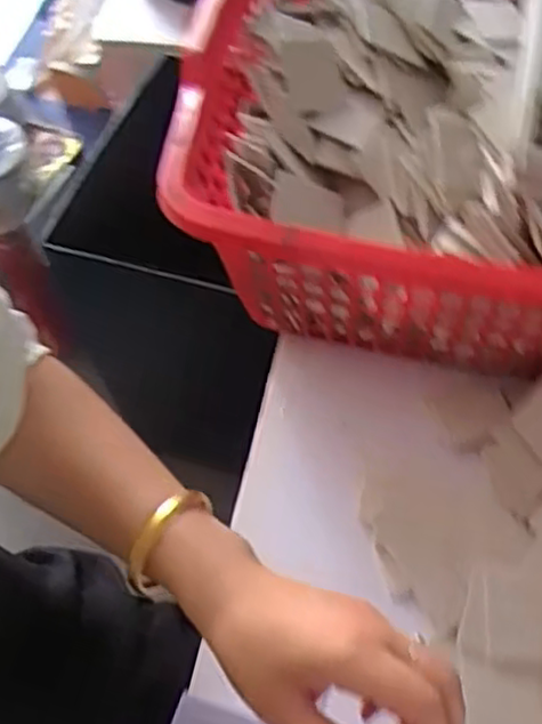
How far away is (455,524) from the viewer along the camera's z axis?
515 mm

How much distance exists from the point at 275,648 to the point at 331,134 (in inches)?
14.20

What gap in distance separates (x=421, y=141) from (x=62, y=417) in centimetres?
30.3

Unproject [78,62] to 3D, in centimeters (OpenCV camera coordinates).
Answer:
(-36.8, -57.7, 157.0)

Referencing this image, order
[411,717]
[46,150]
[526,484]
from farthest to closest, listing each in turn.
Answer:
[46,150]
[526,484]
[411,717]

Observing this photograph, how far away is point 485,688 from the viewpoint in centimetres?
46.6

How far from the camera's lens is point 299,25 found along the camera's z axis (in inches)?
23.33

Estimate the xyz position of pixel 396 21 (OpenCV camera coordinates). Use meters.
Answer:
(0.094, -0.254, 0.586)

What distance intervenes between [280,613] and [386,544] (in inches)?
6.23

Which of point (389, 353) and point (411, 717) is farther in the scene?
point (389, 353)

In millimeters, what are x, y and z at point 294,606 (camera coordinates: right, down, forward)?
(12, 120, 383)

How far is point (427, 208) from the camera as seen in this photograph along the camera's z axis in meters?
0.528

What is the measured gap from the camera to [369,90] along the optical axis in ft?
1.898

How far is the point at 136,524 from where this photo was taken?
430 millimetres

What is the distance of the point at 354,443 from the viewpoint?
22.06 inches

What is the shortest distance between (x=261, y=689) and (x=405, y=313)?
257 millimetres

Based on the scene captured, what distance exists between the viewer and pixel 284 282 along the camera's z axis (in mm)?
539

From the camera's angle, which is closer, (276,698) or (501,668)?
(276,698)

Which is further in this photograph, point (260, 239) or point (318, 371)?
point (318, 371)

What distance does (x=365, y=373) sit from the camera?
23.29 inches

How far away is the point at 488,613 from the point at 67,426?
282 mm

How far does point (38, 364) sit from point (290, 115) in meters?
0.250

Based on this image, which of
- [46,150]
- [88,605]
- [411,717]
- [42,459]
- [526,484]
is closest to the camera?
[411,717]
